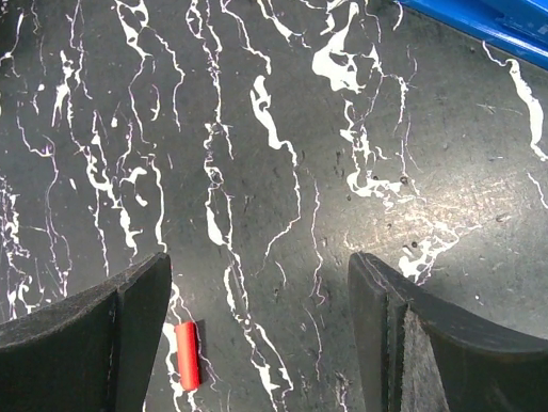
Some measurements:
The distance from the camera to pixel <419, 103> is 24 cm.
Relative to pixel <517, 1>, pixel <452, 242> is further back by 3 cm.
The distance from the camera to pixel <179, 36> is 31 cm.
